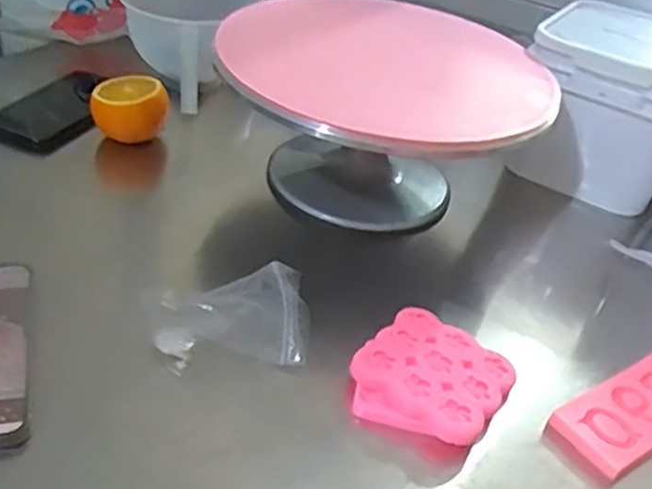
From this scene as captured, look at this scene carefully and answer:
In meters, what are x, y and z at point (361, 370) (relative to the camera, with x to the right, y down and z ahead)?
(0.023, 0.085, 0.476)

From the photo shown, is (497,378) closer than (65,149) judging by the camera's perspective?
Yes

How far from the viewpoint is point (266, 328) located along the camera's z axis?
500 mm

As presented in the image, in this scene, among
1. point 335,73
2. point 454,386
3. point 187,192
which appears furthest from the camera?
point 187,192

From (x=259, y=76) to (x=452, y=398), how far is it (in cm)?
29.8

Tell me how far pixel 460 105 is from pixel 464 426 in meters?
0.326

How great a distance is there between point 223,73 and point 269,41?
0.266 ft

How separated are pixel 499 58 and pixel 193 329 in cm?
41.3

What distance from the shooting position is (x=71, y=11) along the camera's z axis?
2.670 feet

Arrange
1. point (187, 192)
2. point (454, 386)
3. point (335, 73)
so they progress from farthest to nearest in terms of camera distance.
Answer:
point (187, 192)
point (335, 73)
point (454, 386)

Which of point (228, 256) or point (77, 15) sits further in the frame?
point (77, 15)

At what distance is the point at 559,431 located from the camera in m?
0.470

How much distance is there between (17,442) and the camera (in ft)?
1.340

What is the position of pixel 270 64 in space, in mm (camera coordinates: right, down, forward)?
(-48, -152, 604)

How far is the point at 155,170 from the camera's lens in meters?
0.777

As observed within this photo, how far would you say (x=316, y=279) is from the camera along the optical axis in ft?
2.452

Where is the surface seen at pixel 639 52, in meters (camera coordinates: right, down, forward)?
(0.303, -0.186, 0.720)

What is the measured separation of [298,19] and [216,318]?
336 mm

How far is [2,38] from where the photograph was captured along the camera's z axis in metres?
0.876

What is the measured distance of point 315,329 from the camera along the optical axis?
2.564 ft

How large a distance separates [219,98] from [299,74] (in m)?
0.176

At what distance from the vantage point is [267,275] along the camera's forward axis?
515mm

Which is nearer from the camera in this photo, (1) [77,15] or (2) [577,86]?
(2) [577,86]
